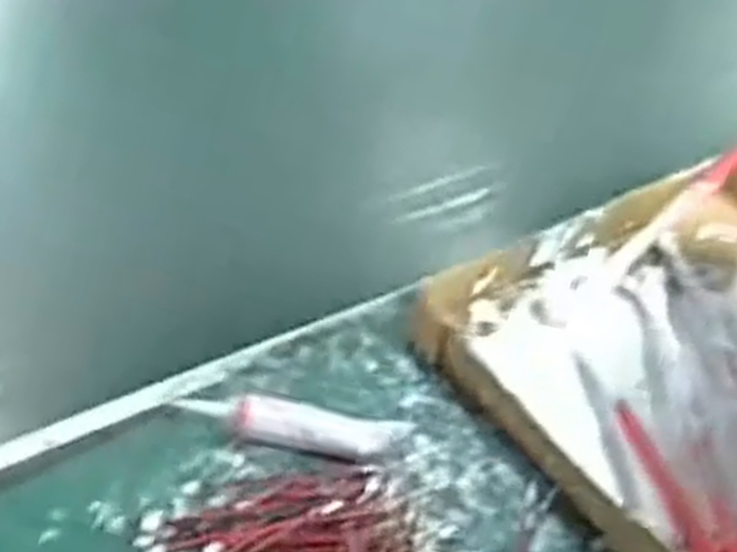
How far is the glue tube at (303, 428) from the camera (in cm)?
59.7
